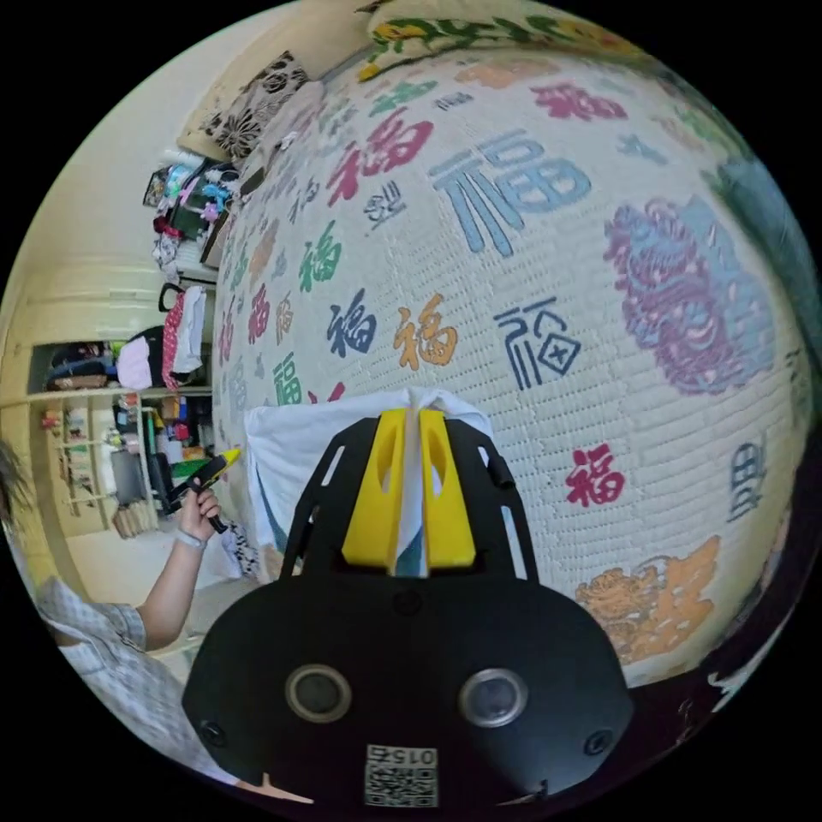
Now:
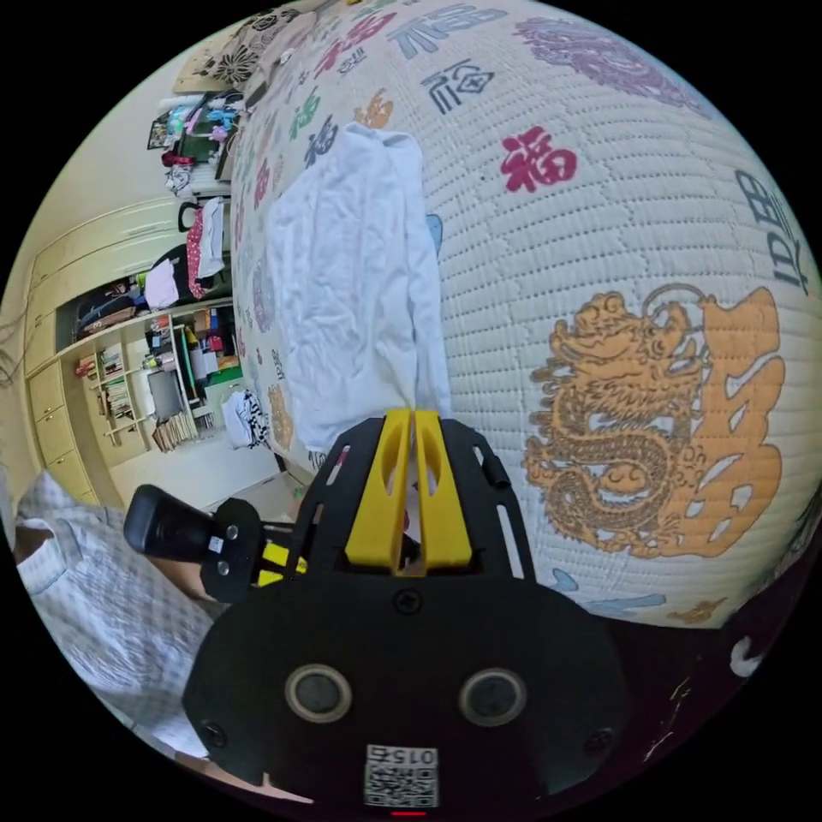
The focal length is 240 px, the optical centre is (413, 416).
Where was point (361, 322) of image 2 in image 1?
hidden
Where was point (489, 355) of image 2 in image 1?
hidden
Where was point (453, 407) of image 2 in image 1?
hidden
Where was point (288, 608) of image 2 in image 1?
on the gripper
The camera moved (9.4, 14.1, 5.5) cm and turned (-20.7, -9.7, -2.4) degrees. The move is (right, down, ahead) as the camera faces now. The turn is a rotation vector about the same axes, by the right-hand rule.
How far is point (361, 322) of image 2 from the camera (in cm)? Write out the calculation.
Match in image 1: hidden, so can't triangulate
Estimated depth ≈ 18.9 cm
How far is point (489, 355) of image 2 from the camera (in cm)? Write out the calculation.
Match in image 1: hidden, so can't triangulate
Estimated depth ≈ 13.5 cm
